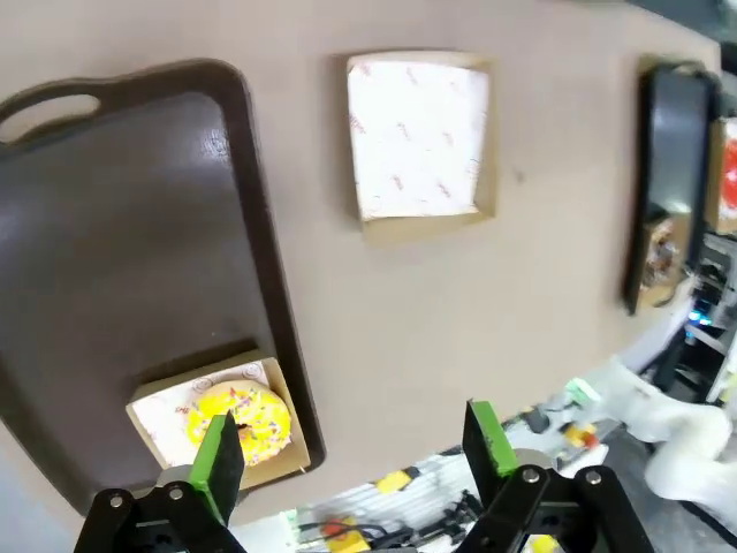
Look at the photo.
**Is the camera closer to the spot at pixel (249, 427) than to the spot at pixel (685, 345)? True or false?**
true

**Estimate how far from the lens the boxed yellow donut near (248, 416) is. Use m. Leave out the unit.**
0.333

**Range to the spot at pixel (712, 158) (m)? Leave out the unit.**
0.550

